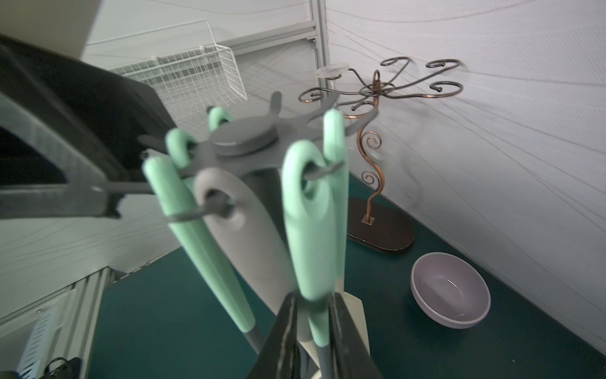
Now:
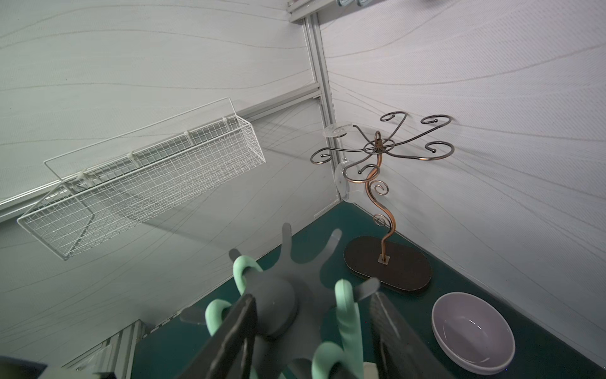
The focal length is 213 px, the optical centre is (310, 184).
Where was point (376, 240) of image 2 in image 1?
[361, 201]
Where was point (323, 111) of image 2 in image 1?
[317, 58]
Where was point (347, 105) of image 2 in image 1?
[345, 50]
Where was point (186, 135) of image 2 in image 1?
[154, 60]
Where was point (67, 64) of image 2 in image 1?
out of view
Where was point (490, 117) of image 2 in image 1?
[505, 60]
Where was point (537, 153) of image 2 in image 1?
[549, 104]
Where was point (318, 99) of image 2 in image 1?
[313, 41]
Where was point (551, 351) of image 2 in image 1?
[520, 310]
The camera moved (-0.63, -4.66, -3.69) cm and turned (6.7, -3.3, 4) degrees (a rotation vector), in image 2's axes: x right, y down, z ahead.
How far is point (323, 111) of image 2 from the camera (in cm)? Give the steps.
Match in image 1: (317, 58)
Lens distortion: small, but non-square pixels can throw off triangulation
Depth by eye ≈ 66.3 cm
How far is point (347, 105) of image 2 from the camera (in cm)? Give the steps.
Match in image 1: (345, 50)
Lens distortion: small, but non-square pixels can throw off triangulation
Depth by eye ≈ 59.4 cm
